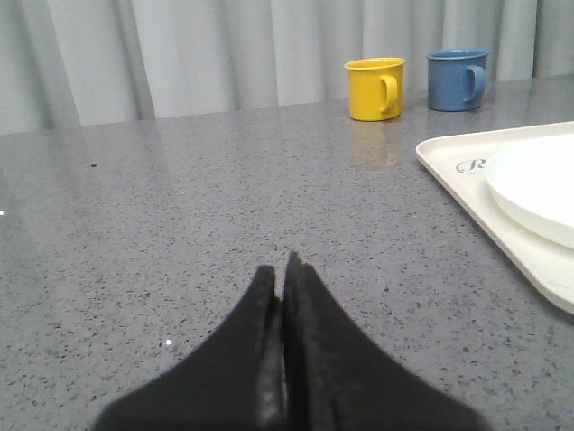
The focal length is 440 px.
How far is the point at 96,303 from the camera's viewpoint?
0.892 feet

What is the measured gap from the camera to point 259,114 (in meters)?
0.677

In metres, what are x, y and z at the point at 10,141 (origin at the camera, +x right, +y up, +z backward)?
(-0.415, 0.111, -0.667)

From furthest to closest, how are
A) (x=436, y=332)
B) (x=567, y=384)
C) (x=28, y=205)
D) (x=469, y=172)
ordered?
1. (x=28, y=205)
2. (x=469, y=172)
3. (x=436, y=332)
4. (x=567, y=384)

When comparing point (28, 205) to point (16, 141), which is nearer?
point (28, 205)

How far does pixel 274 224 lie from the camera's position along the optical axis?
340 millimetres

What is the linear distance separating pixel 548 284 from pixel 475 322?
0.042 meters

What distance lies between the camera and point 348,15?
26.29 inches

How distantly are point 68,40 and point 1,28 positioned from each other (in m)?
0.096

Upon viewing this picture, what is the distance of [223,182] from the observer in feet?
1.413

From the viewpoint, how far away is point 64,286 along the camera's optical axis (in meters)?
0.291

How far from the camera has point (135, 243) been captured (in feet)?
1.096

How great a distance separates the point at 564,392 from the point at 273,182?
0.283m

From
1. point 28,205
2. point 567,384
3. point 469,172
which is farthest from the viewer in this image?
point 28,205

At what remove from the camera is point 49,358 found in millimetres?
232

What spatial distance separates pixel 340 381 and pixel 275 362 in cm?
2.3

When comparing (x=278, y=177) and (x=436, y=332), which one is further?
(x=278, y=177)

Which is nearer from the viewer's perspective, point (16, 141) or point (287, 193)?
point (287, 193)

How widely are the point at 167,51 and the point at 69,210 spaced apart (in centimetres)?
35.4

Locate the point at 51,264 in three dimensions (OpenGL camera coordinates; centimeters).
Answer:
(-16.7, -3.4, -31.9)

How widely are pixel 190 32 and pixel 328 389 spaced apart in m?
0.673

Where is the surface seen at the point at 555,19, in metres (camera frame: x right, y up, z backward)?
(0.413, 0.301, -0.672)

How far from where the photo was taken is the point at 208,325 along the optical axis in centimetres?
24.1
